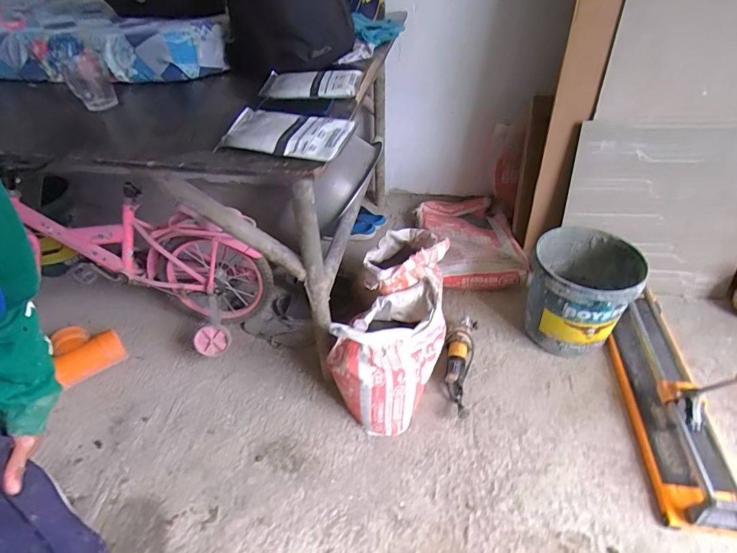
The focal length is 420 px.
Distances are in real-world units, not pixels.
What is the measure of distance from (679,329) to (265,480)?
5.169 ft

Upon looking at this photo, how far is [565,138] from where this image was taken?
1.811 metres

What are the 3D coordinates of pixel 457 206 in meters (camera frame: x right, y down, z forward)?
(0.440, -0.346, 2.077)

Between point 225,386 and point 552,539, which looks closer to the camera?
point 552,539

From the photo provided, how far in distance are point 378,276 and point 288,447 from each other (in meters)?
0.546

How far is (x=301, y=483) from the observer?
1.109 metres

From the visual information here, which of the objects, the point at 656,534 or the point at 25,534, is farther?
the point at 656,534

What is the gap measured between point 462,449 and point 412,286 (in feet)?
1.590

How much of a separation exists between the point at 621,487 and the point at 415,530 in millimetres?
550

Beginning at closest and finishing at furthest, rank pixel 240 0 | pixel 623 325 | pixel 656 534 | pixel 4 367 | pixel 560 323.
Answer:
pixel 4 367, pixel 240 0, pixel 656 534, pixel 560 323, pixel 623 325

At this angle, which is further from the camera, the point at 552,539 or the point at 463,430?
the point at 463,430

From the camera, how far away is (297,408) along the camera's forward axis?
4.178 ft

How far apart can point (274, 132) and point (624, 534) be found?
47.45 inches

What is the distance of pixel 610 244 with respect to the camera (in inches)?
55.30

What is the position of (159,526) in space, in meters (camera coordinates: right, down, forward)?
(-0.519, 0.618, 1.038)

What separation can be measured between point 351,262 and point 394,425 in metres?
0.719

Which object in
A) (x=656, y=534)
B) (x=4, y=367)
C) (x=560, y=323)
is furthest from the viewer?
(x=560, y=323)

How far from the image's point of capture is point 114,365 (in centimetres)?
136.9

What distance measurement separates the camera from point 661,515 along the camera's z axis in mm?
1037

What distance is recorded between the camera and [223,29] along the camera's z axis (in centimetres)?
98.4

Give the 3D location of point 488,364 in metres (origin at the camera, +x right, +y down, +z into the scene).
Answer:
(0.400, 0.293, 1.405)

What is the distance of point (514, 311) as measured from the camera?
1534mm

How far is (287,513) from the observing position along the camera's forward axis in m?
1.058
